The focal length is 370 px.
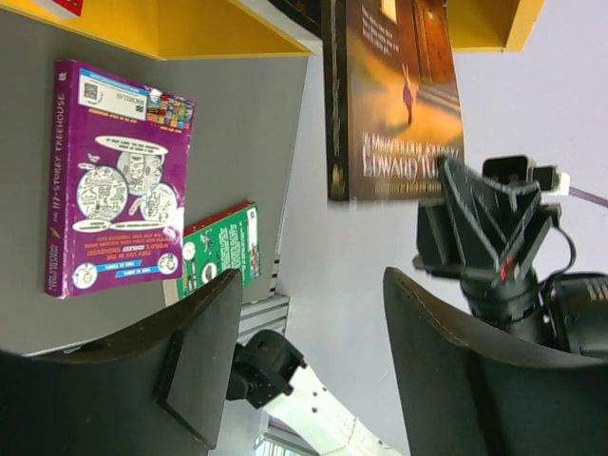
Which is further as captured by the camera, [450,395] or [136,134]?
[136,134]

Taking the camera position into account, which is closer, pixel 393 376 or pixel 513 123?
pixel 513 123

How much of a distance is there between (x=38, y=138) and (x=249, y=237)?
32.9 cm

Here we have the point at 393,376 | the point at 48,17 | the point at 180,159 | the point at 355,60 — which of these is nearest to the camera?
the point at 355,60

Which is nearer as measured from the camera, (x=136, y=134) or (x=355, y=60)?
(x=355, y=60)

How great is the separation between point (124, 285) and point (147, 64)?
22.9 centimetres

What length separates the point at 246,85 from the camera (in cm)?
55.1

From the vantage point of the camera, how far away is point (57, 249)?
1.018 feet

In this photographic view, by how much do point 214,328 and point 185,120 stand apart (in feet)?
1.123

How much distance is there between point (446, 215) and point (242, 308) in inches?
18.20

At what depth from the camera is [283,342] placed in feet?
1.596

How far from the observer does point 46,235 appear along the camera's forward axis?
313 millimetres

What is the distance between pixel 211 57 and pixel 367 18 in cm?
22.4

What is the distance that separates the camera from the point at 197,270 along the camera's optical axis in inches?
18.85

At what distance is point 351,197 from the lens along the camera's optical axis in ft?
0.564

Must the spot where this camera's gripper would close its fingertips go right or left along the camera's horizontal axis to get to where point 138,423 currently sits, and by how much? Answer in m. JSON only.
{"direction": "left", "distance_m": 0.032}

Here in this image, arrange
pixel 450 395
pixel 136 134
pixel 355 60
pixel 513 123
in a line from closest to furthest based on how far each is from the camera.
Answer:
pixel 450 395 → pixel 355 60 → pixel 136 134 → pixel 513 123

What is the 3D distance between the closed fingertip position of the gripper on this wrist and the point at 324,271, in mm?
650

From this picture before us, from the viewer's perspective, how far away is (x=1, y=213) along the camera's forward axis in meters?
0.281

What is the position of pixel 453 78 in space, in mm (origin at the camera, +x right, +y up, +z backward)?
(97, 100, -246)

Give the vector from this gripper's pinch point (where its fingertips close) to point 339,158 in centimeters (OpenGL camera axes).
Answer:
(1.3, 5.2, -2.5)

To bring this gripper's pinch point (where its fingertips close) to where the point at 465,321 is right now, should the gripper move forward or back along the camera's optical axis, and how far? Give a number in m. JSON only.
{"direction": "back", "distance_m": 0.059}

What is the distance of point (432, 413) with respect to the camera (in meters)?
0.085

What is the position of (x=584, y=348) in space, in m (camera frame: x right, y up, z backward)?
(0.213, -0.093, -0.284)

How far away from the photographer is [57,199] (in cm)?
30.7

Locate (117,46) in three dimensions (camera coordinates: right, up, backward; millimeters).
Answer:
(-179, 170, -343)

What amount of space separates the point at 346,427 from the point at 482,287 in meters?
0.283
